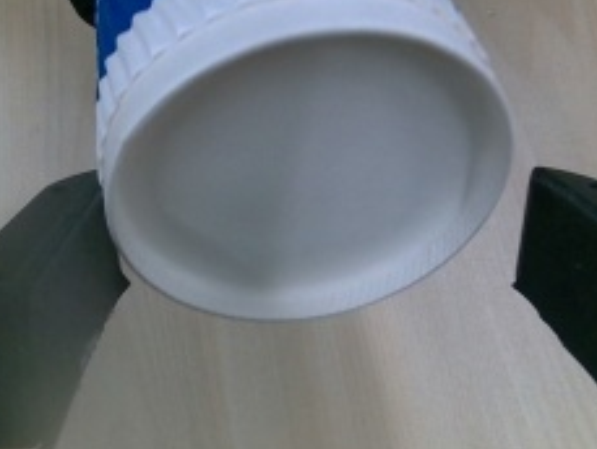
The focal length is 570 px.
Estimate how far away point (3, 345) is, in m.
0.077
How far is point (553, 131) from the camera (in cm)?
20.5
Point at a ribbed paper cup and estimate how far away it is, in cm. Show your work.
Position in the image: (303, 134)
Endpoints: (100, 86), (496, 86)
Size in pixels = 496 - 100 = 396 px
Physical size ~ 4.3 cm
Depth = focal length * physical size / size in pixels = 570 * 4.3 / 396 = 6.2 cm
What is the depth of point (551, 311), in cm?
10.9
